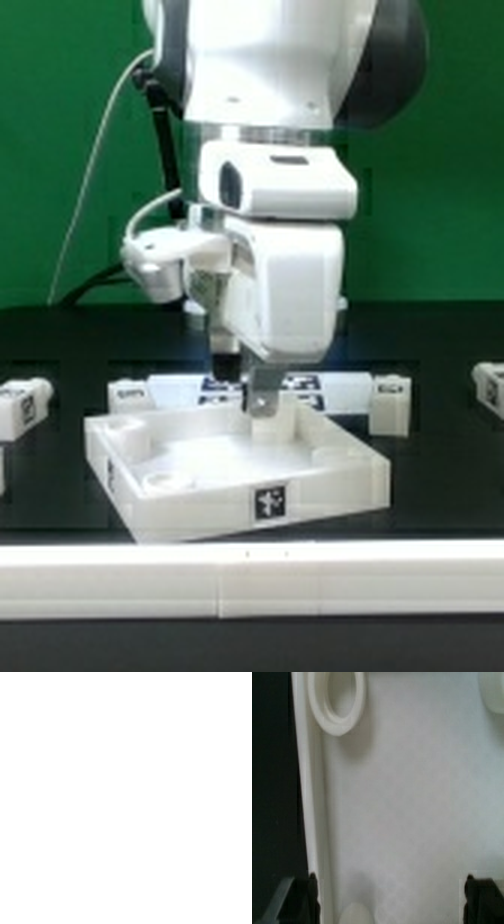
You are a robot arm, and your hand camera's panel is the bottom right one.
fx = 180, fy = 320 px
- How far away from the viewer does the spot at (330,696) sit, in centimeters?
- 13.1 cm.
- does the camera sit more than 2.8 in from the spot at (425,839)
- Yep.
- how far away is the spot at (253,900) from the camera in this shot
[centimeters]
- 15.3 cm.
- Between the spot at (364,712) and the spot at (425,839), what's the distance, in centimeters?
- 7.6 cm.
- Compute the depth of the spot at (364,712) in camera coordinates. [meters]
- 0.133 m.
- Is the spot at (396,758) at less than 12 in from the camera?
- Yep.
